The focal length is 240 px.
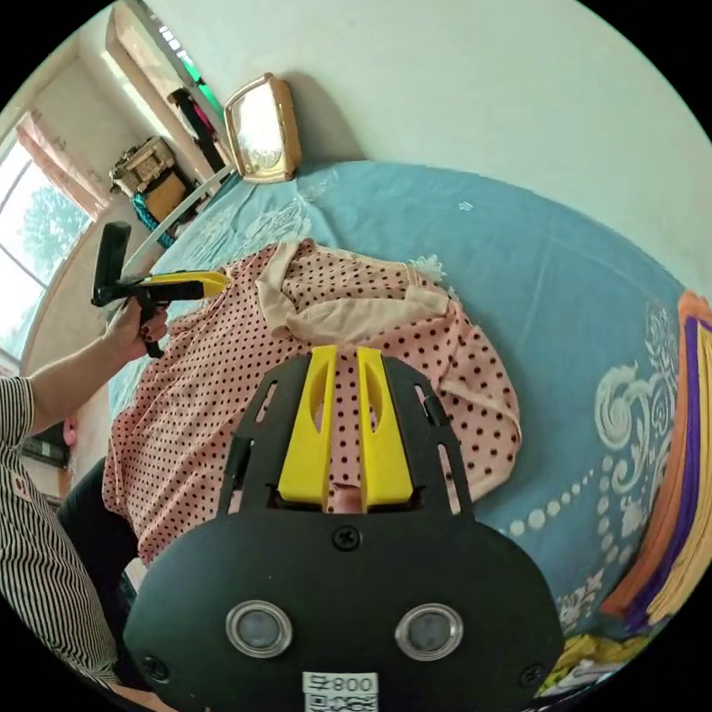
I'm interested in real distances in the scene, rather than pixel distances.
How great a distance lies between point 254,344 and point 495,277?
350 mm

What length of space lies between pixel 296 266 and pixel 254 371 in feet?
0.627

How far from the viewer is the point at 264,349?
32.4 cm

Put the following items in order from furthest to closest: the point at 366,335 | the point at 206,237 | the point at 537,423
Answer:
the point at 206,237, the point at 366,335, the point at 537,423

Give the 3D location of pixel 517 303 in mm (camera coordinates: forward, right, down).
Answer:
(243, 195, -63)

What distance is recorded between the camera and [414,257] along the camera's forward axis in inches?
12.48

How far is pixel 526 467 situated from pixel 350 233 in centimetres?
41.3

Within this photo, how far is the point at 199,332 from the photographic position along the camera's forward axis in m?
0.391

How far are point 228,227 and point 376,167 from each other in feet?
1.467

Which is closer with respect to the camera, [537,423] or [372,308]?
[537,423]

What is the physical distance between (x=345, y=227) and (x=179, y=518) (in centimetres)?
55.1

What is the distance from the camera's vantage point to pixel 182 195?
151.6 centimetres

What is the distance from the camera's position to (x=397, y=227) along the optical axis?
1.155 ft

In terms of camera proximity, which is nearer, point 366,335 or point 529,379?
point 529,379

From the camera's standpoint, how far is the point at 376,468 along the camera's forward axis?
0.066m

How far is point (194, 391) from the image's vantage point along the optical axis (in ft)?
1.098

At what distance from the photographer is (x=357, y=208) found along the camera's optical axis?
16.10 inches

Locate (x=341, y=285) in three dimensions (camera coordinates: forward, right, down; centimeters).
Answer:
(32.8, -2.0, -10.2)

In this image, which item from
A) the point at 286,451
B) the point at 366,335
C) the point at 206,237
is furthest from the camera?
the point at 206,237

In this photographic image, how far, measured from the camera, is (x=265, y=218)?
1.689 ft

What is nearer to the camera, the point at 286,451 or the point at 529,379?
the point at 286,451

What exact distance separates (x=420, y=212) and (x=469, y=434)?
352 millimetres

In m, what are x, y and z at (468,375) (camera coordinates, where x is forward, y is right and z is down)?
(0.217, 0.110, 0.019)
